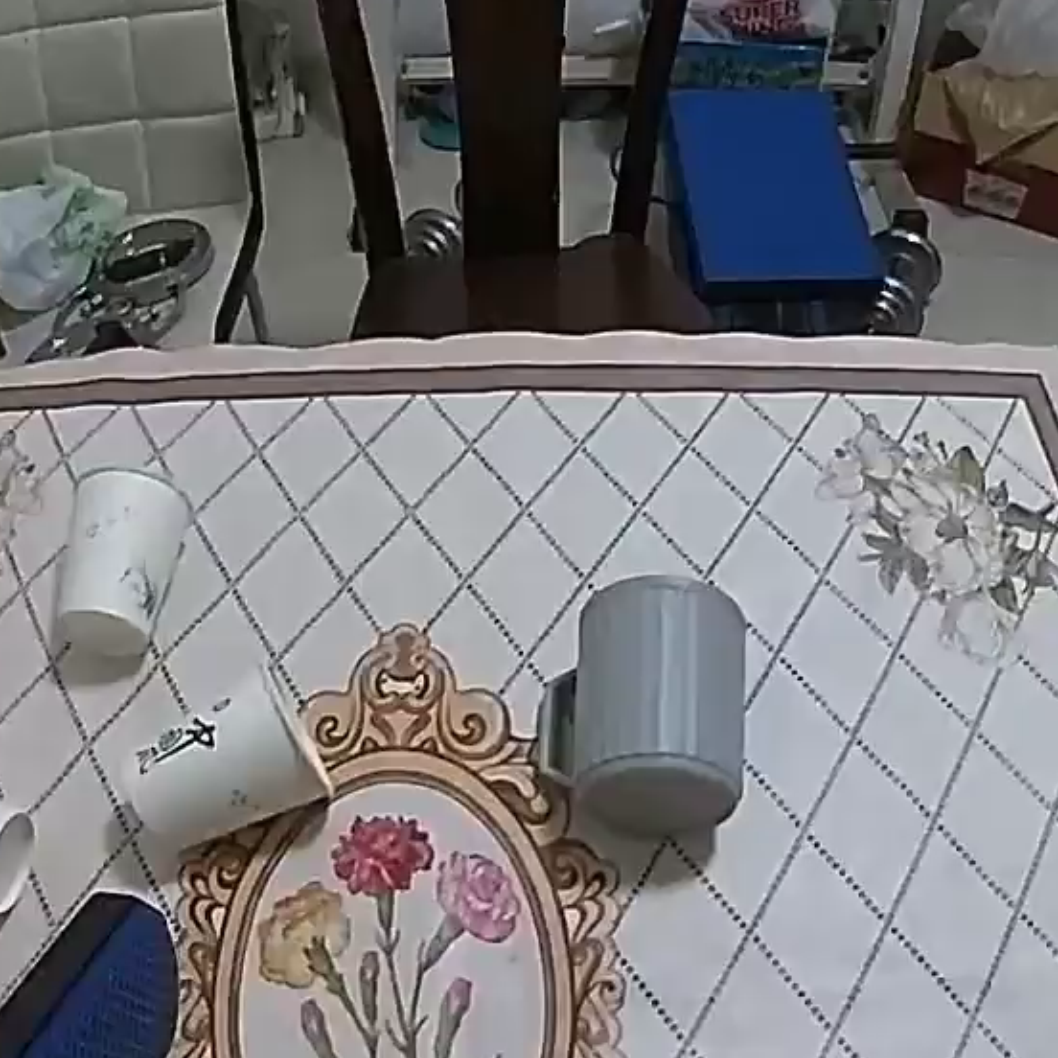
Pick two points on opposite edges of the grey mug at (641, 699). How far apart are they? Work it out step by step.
Real span ≈ 11.8 cm
Opposite edges: (639, 834), (644, 577)
Apparent span = √((644 − 639)² + (834 − 577)²) = 257 px
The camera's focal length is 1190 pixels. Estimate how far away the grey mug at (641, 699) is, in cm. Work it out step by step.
Distance from the camera = focal length × real span / apparent span = 1190 × 11.8 / 257 = 54.6 cm
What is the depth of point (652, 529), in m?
0.672
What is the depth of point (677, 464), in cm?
70.6
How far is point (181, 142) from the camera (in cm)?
128.8
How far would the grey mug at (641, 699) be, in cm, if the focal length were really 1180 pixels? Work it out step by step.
Distance from the camera = focal length × real span / apparent span = 1180 × 11.8 / 257 = 54.2 cm
